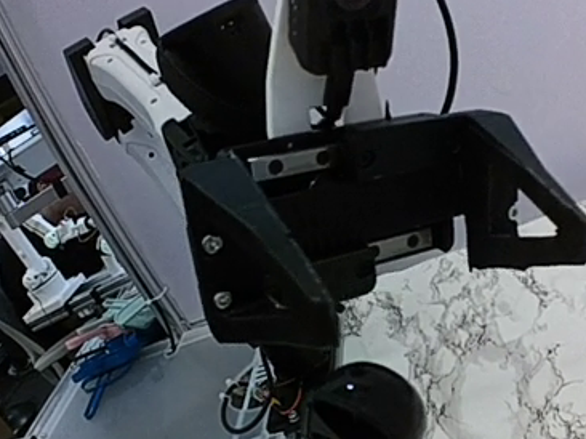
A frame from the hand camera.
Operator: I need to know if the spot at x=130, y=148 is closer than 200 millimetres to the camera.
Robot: no
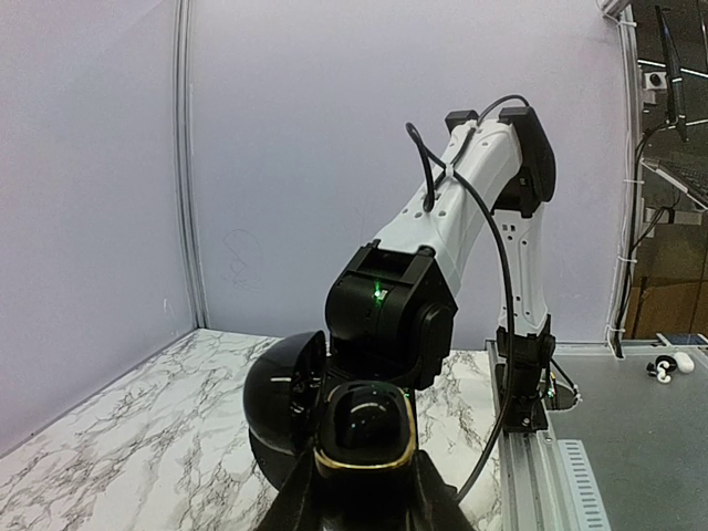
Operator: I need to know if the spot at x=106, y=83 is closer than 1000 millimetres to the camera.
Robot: yes
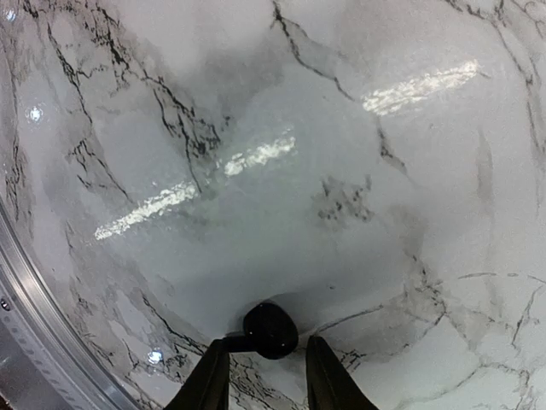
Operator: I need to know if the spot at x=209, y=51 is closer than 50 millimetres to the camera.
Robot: no
